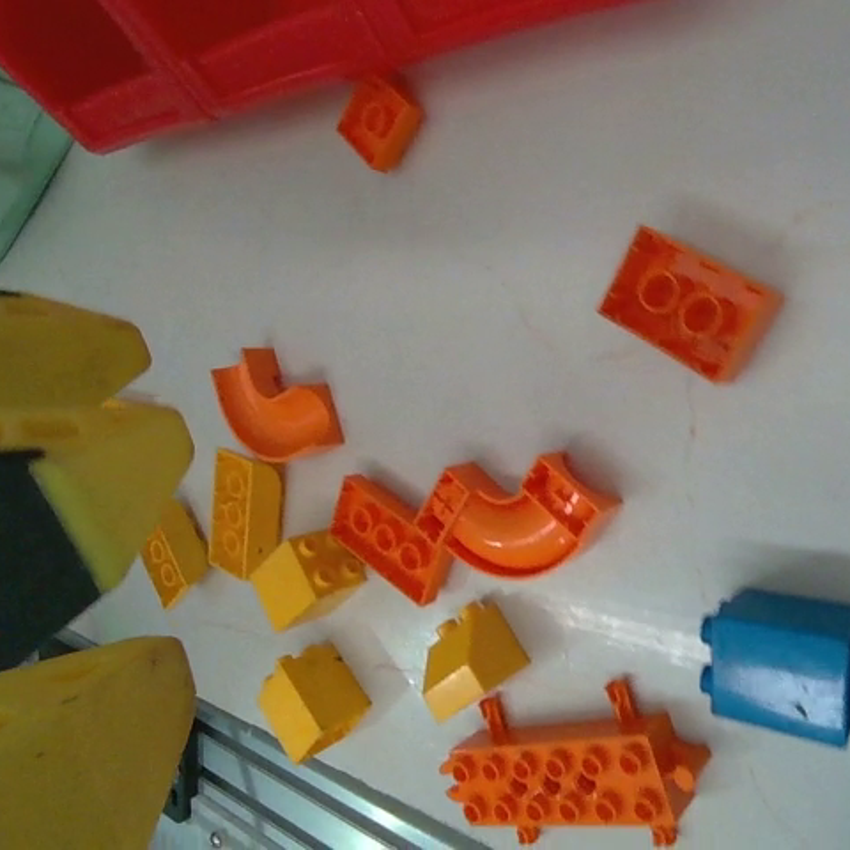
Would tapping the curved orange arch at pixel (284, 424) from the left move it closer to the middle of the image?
yes

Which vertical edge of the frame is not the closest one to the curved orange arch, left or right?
right

